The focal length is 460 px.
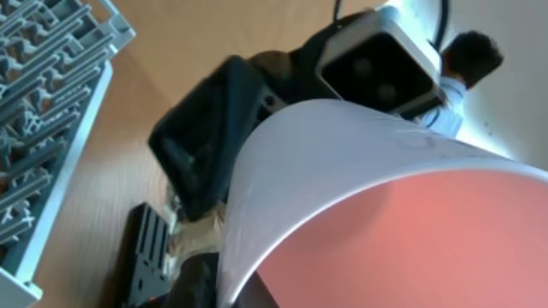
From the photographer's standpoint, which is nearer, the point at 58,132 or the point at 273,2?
the point at 58,132

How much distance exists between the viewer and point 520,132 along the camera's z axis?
427.1cm

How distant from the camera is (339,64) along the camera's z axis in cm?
22.1

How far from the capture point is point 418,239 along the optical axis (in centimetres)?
12.7

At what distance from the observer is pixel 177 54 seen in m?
0.910

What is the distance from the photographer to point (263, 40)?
916mm

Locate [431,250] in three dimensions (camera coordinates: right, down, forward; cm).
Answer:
(4.0, 2.4, 12.4)

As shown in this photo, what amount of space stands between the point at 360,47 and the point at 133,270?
46.9 centimetres

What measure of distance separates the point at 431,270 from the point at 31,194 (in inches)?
15.60

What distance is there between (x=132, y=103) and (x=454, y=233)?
77.2cm

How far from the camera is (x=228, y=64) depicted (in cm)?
20.5

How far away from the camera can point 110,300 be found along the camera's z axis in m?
0.549

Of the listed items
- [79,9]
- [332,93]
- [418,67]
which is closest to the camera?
[418,67]

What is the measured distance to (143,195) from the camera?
2.365ft

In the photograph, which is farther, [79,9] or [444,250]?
[79,9]

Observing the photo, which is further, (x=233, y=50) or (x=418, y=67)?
(x=233, y=50)

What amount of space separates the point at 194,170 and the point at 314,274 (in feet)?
0.277

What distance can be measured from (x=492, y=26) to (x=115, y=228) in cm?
377.6

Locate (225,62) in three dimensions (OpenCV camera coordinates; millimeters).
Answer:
(-23, -42, 208)

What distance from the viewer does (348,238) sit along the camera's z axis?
0.446 ft

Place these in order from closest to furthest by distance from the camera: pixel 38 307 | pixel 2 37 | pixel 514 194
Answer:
pixel 514 194 < pixel 38 307 < pixel 2 37

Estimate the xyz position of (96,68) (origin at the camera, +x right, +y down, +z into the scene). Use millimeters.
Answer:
(-234, -112, 576)

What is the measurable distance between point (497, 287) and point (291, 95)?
0.505 feet
